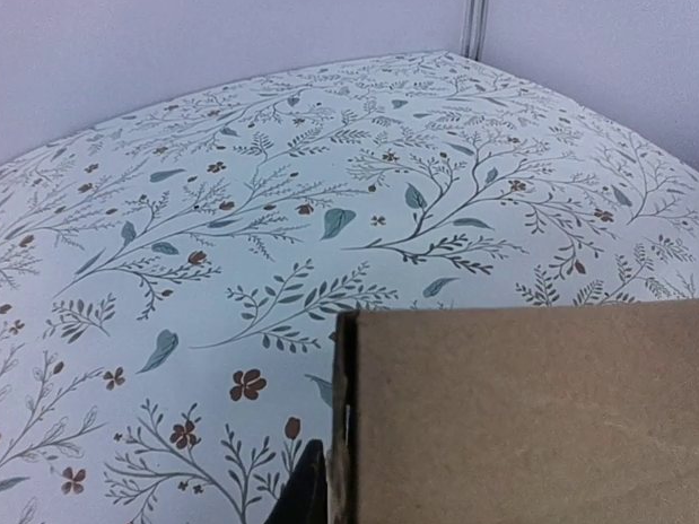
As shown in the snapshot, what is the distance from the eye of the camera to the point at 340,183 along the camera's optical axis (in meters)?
0.277

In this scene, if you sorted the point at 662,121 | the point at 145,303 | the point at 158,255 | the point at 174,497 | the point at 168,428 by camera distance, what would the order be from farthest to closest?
the point at 662,121 → the point at 158,255 → the point at 145,303 → the point at 168,428 → the point at 174,497

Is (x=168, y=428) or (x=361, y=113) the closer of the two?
(x=168, y=428)

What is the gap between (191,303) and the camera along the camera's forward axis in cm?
19.4

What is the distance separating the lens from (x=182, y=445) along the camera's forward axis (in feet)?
0.450

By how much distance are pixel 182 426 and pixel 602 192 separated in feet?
1.143

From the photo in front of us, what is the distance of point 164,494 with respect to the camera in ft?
0.397

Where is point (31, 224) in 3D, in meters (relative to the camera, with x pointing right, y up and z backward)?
(-0.270, 0.031, -0.248)

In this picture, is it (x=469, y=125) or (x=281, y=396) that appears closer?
(x=281, y=396)

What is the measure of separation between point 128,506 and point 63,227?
0.737 ft

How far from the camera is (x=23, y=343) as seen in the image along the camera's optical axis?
165 millimetres

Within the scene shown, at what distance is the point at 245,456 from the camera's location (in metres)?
0.136

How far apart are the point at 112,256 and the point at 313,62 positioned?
437 millimetres

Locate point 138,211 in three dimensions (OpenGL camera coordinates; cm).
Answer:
(-15.6, 3.7, -25.4)

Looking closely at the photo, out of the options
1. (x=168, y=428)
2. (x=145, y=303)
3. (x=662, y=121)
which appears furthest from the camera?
(x=662, y=121)

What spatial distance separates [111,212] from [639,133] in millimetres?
659

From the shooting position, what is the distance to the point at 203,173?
0.956ft

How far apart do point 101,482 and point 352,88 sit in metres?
0.457

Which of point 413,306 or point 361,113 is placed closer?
point 413,306

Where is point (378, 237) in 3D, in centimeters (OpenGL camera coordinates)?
(1.8, 1.5, -23.3)

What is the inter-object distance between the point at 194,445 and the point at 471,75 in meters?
0.574

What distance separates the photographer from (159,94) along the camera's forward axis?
0.433 metres

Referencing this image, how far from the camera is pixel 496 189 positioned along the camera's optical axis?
0.277 meters
